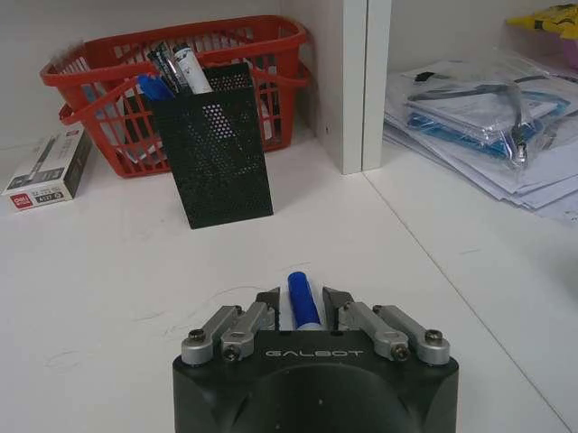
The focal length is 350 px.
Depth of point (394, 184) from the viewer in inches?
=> I'd estimate 12.7 inches.
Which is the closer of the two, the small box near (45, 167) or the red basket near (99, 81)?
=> The red basket is nearer.
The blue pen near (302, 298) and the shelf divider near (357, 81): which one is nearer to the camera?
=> It's the blue pen.
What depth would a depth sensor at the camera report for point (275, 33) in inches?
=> Its depth is about 17.2 inches.
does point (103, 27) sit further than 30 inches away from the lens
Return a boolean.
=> false
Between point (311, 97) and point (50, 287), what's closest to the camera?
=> Point (50, 287), I think.
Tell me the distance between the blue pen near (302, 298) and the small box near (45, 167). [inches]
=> It's about 12.7 inches.
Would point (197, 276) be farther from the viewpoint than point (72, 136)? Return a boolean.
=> false
